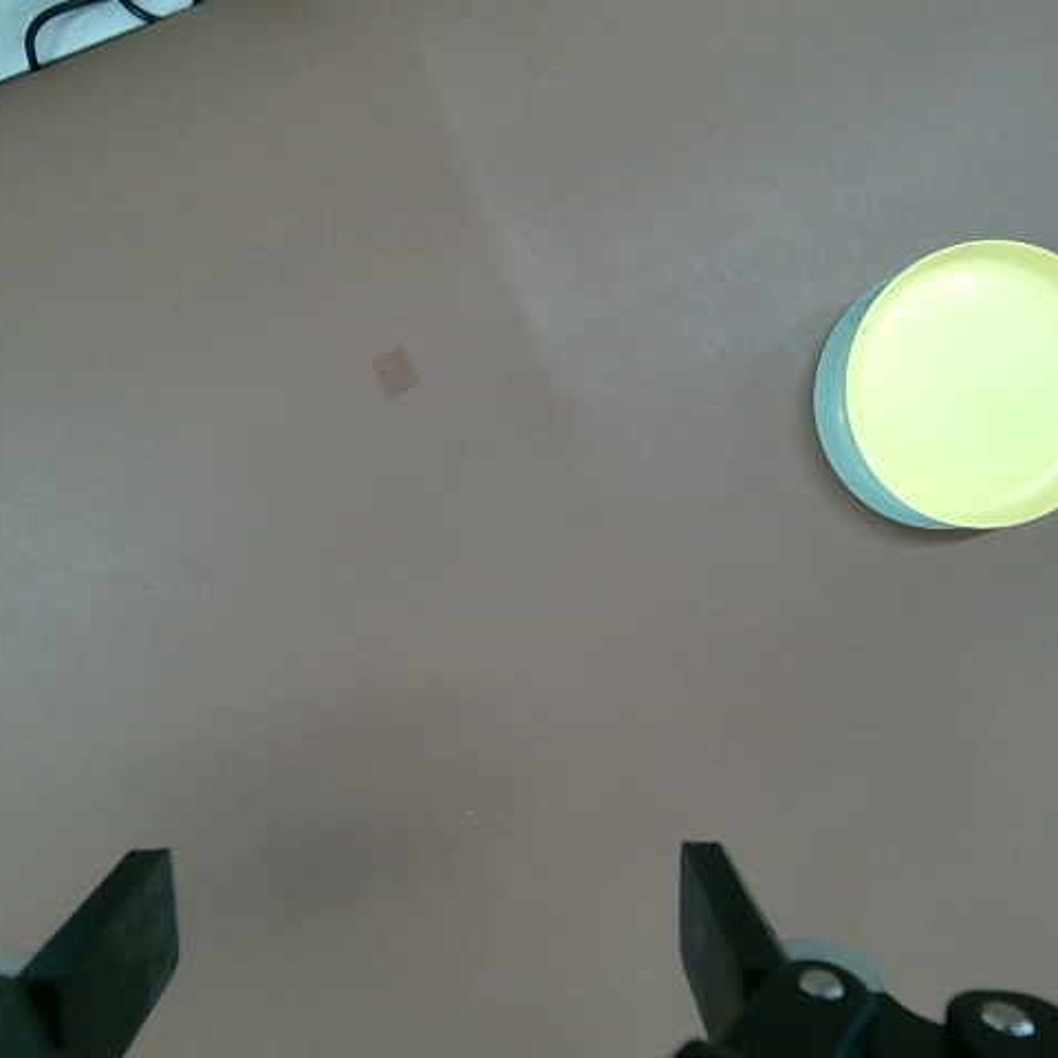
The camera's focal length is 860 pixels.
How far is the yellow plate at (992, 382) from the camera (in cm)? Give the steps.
Actual size ≈ 18.4 cm
Opposite edges: (974, 243), (974, 530)
Size in the image = 530 - 243 = 287 px
Distance from the camera = focal length * actual size / size in the image = 860 * 18.4 / 287 = 55.1 cm
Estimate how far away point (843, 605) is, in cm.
59.5
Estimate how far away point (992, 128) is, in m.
0.57
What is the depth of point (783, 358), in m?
0.59
